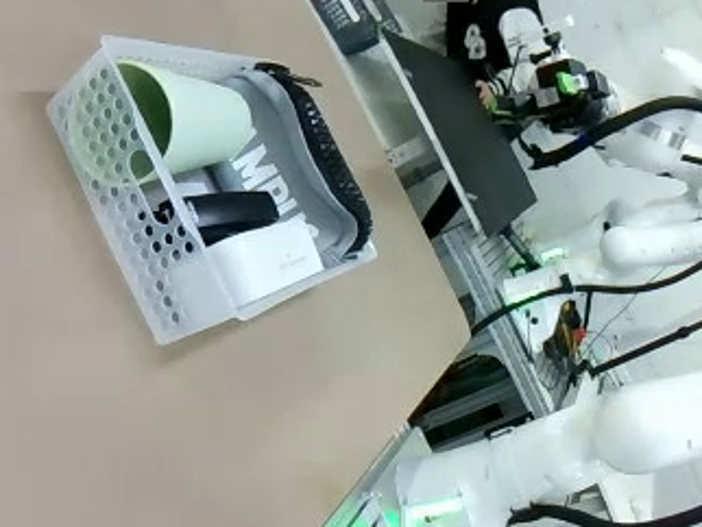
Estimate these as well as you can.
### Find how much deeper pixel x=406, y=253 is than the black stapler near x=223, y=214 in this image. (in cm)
49.1cm

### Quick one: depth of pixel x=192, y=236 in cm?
49.2cm

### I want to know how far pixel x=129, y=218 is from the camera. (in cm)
51.6cm

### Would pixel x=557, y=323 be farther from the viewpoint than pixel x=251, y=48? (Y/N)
Y

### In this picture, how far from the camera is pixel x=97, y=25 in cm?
64.2cm

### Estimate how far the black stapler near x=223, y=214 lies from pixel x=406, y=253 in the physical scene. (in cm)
52.0cm

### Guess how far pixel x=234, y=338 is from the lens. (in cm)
62.0cm

